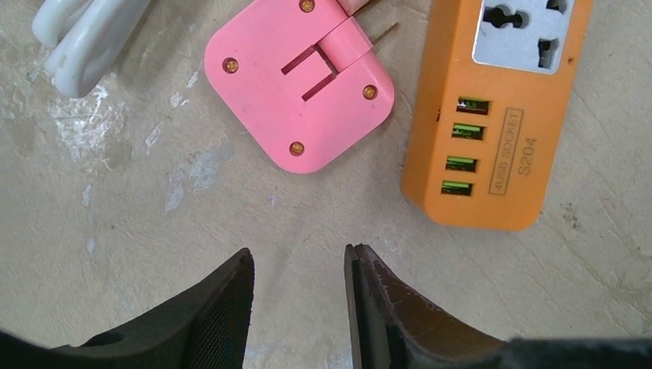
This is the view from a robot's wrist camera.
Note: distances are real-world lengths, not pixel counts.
how far is it the spot at [103, 88] to the spot at [35, 246]
Tell me briefly. Answer: 0.08 metres or so.
quick q: the spot at [35, 246] under 0.11 metres from the cam? Answer: no
Which of the spot at [175, 241] and the spot at [295, 55] is at the front, depth-wise? Answer in a sentence. Answer: The spot at [295, 55] sits closer.
Is the spot at [545, 248] at a shallower depth than the spot at [103, 88]? Answer: no
Tell me the distance from the viewpoint to the spot at [481, 71]. Tell me briefly. Answer: 0.15 metres, roughly.
Not the pixel distance, the real one: how far is the spot at [545, 248] from the spot at [188, 249]? Tell me briefly. Answer: approx 0.17 metres
How far off is the spot at [188, 249] from whoever took this picture? Tell me briefly. Answer: Maybe 0.19 metres.
How much distance lies between the spot at [295, 55] and the spot at [175, 241], point to point? Answer in a sentence. Answer: I'd say 0.10 metres.
